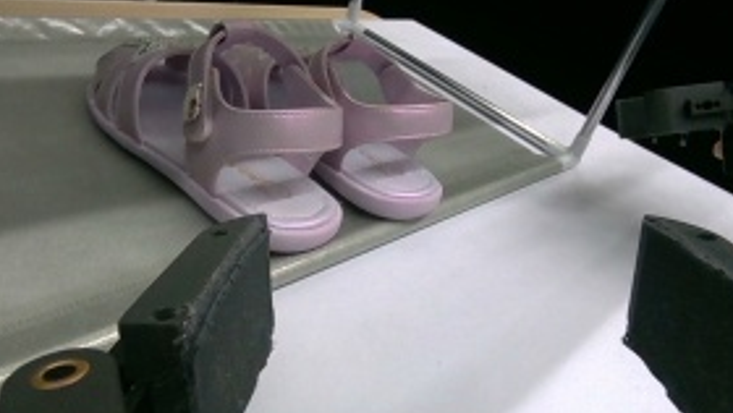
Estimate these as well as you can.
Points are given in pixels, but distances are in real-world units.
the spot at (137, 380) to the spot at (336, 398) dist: 14.0 cm
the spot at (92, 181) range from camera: 26.2 cm
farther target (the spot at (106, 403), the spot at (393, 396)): the spot at (393, 396)
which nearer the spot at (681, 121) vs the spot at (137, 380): the spot at (137, 380)
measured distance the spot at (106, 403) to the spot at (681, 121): 30.4 cm
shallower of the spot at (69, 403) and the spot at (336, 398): the spot at (69, 403)
